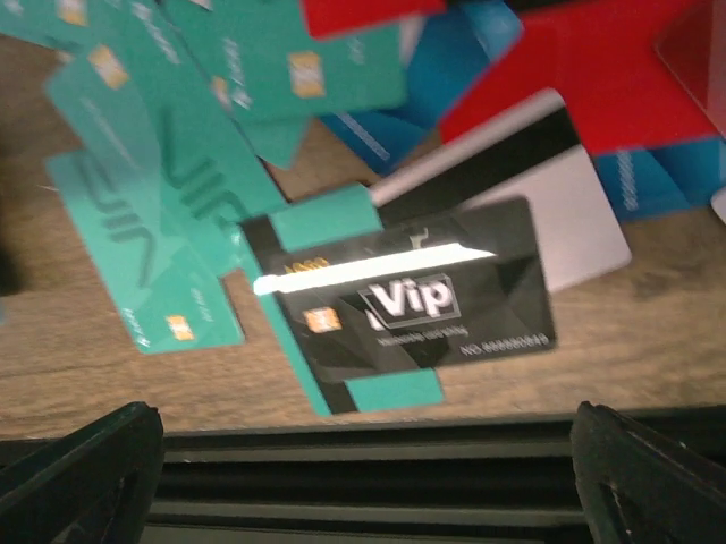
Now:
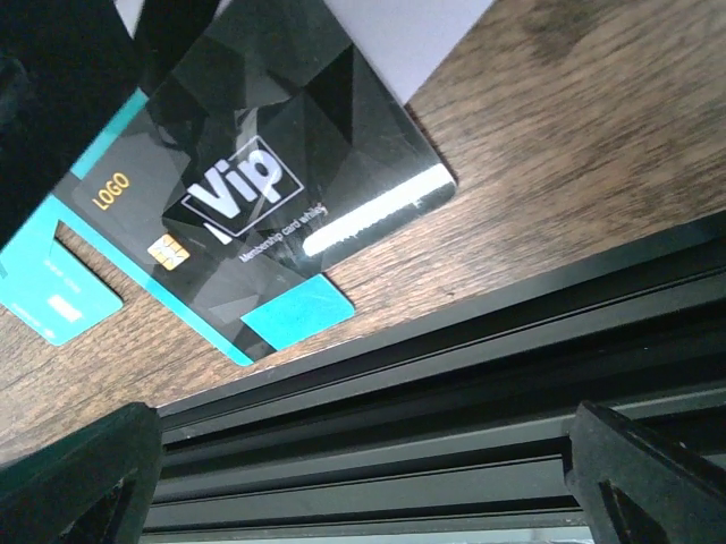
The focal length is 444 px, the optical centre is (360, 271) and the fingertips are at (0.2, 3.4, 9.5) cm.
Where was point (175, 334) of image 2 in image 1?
[272, 376]
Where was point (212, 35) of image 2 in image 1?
[456, 218]
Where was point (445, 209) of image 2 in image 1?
[542, 355]
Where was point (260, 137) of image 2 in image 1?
[449, 277]
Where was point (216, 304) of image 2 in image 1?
[333, 365]
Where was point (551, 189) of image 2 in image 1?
[611, 364]
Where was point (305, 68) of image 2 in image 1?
[503, 255]
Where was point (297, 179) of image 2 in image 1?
[459, 309]
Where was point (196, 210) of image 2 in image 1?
[368, 301]
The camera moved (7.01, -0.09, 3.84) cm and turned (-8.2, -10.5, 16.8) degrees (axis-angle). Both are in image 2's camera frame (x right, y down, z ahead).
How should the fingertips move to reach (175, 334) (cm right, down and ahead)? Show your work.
Same point in image 1: (272, 376)
Lens distortion: small
With the camera's turn undone = (272, 376) rotated by (8.2, 10.5, -16.8) degrees = (378, 319)
Shift in x = 378 - 175 = 203 px
Pixels from centre = 378 - 360 = 18 px
Depth = (focal length * move right - pixels from centre * move ahead) / shift = (444 * 7.01 - 18 * 3.84) / 203 = (3112.44 - 69.12) / 203 = 3043.32 / 203 = 15.0 cm
Right of the camera = (x - centre x) * depth / focal length = (175 - 360) * 15.0 / 444 = -6.2 cm
Down from the camera = (y - centre y) * depth / focal length = (334 - 271) * 15.0 / 444 = 2.1 cm
Offset = (right, down, depth) - fingertips = (-6.2, 2.1, 15.0) - (0.2, 3.4, 9.5) = (-6.4, -1.3, 5.5) cm
Between the fingers? no
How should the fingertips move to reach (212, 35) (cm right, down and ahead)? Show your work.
Same point in image 1: (456, 218)
Lens distortion: small
With the camera's turn undone = (456, 218) rotated by (8.2, 10.5, -16.8) degrees = (518, 107)
Shift in x = 518 - 212 = 306 px
Pixels from centre = 518 - 360 = 158 px
Depth = (focal length * move right - pixels from centre * move ahead) / shift = (444 * 7.01 - 158 * 3.84) / 306 = (3112.44 - 606.72) / 306 = 2505.72 / 306 = 8.2 cm
Right of the camera = (x - centre x) * depth / focal length = (212 - 360) * 8.2 / 444 = -2.7 cm
Down from the camera = (y - centre y) * depth / focal length = (35 - 271) * 8.2 / 444 = -4.4 cm
Offset = (right, down, depth) - fingertips = (-2.7, -4.4, 8.2) - (0.2, 3.4, 9.5) = (-2.9, -7.8, -1.3) cm
Between the fingers? no
